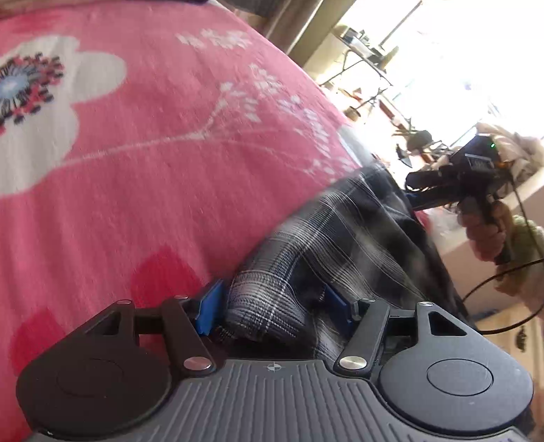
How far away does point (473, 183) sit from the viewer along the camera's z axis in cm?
23.5

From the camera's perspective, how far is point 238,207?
176 millimetres

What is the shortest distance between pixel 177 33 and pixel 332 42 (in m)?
1.558

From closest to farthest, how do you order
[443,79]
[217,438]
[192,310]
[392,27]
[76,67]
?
[217,438] → [192,310] → [76,67] → [392,27] → [443,79]

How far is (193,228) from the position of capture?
0.497 feet

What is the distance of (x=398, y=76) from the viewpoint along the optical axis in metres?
2.058

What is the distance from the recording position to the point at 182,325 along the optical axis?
79 millimetres

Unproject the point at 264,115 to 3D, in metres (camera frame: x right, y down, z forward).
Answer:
(-0.008, -0.105, 0.248)

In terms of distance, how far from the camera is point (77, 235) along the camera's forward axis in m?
0.111

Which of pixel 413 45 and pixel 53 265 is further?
pixel 413 45

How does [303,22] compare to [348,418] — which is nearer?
[348,418]

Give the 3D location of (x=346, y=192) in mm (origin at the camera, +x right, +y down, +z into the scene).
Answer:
(60, -24, 206)

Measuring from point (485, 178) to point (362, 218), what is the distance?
0.597 feet

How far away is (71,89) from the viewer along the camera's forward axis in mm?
148

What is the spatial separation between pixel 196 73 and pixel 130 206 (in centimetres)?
17.5

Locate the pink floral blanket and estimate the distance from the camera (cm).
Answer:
(141, 163), 15.3 cm

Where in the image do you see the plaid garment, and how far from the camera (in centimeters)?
[348,240], 18.3 centimeters

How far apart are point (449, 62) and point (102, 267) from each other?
283.4 cm

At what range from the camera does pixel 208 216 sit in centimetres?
16.1
